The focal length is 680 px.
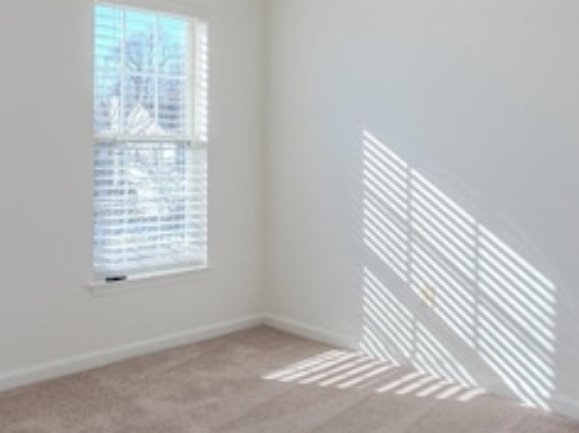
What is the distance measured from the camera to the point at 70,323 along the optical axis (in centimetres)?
370

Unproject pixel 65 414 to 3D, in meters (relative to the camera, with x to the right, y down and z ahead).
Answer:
(-1.07, 0.92, 3.18)

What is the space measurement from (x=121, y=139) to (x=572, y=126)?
235 centimetres

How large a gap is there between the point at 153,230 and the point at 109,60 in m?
1.10

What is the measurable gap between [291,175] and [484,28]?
156cm

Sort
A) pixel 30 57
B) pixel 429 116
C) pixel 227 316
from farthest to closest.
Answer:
1. pixel 227 316
2. pixel 429 116
3. pixel 30 57

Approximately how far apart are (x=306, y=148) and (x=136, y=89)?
1.21 m

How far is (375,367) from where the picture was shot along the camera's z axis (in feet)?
13.7

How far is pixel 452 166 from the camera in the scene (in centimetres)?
386

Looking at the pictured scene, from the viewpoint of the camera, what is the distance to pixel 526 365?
3718 mm

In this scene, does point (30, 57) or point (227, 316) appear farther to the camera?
point (227, 316)

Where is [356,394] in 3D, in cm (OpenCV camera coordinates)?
(30, 88, 371)

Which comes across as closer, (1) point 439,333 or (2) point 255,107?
(1) point 439,333

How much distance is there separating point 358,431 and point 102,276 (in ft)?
5.27

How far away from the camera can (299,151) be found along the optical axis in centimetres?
459

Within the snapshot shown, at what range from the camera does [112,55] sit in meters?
3.81

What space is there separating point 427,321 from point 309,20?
1991 millimetres

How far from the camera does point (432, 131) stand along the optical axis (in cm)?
393

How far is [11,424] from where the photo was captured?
304 centimetres

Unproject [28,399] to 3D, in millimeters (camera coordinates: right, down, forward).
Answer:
(-1311, 903, 3324)

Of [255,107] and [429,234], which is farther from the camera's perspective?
[255,107]

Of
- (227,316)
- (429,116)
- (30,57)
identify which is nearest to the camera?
(30,57)

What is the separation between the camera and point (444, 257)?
3.92 m
